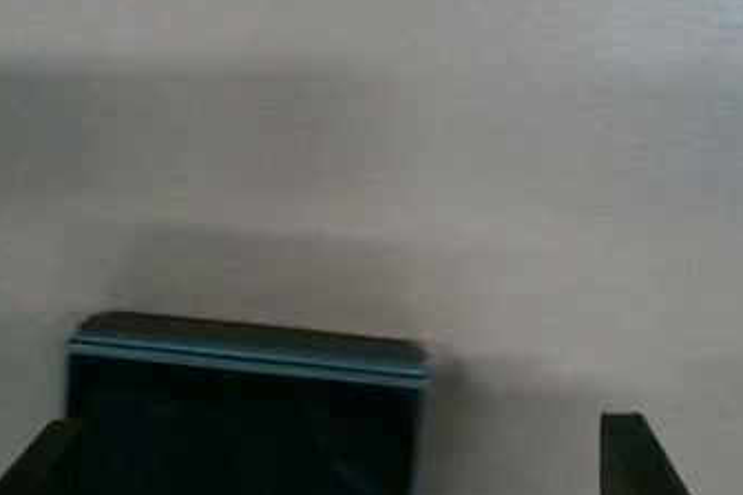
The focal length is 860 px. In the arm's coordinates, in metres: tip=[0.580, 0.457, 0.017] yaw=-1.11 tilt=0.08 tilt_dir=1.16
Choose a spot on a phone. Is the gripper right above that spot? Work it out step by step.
Phone: pixel (248, 493)
Going straight down, the gripper lands at: (350, 426)
Gap right in the picture ~ -0.021 m
Gap up in the picture ~ -0.014 m
Picture right, in the arm's axes = (cos(yaw), sin(yaw)) = (cos(-1.11), sin(-1.11)) = (0.445, -0.896)
Picture up, in the arm's axes = (-sin(yaw), cos(yaw)) = (0.896, 0.445)
Move = gap right * picture right + gap up * picture up = -0.021 * (0.445, -0.896) + (-0.014) * (0.896, 0.445) = (-0.022, 0.013) m
Goal = tip + move = (0.580, 0.457) + (-0.022, 0.013) = (0.558, 0.470) m
Length of the move = sqrt((-0.022)**2 + 0.013**2) = 0.026 m
Lined up (within 0.02 m)? 0.026 >= 0.02, so no
